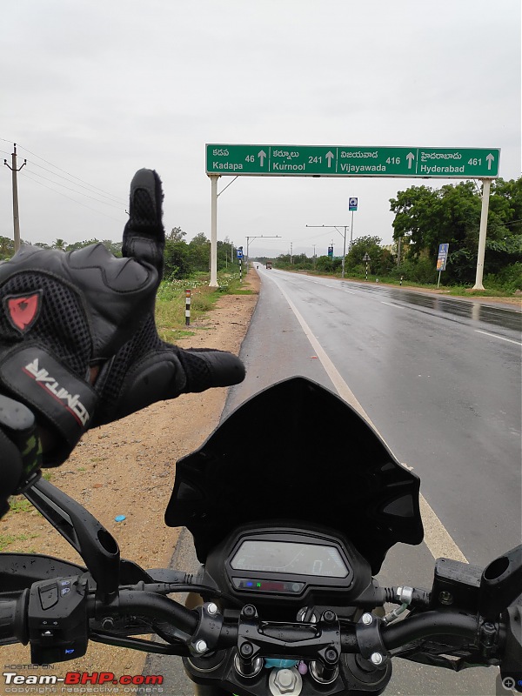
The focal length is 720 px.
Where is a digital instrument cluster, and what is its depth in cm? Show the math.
Pixel: (286, 565)
Opposite edges: (206, 564), (368, 569)
Apparent span = sqrt((368 - 206)^2 + (569 - 564)^2) = 162 px
Real span: about 17.2 cm
Distance = focal length * real span / apparent span = 720 * 17.2 / 162 = 76.4 cm
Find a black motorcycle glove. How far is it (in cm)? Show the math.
Pixel: (157, 365)
Opposite edges: (116, 419), (150, 216)
Apparent span = sqrt((150 - 116)^2 + (419 - 216)^2) = 206 px
Real span: about 18.0 cm
Distance = focal length * real span / apparent span = 720 * 18.0 / 206 = 62.9 cm
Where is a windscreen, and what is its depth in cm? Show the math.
Pixel: (297, 474)
Opposite edges: (177, 464), (418, 485)
Apparent span = sqrt((418 - 177)^2 + (485 - 464)^2) = 242 px
Real span: about 26.9 cm
Distance = focal length * real span / apparent span = 720 * 26.9 / 242 = 80.0 cm
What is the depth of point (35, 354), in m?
0.559
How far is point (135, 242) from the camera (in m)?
0.619
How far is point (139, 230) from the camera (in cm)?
62.2
